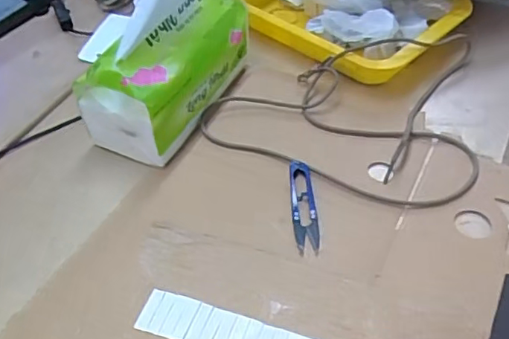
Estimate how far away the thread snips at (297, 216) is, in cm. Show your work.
Edge pixels: (292, 161), (303, 254)
Physical size ≈ 8.5 cm
Size in the image = sqrt((303 - 292)^2 + (254 - 161)^2) = 94 px
Focal length ≈ 560 px
Distance from the camera = focal length * physical size / size in the image = 560 * 8.5 / 94 = 50.6 cm
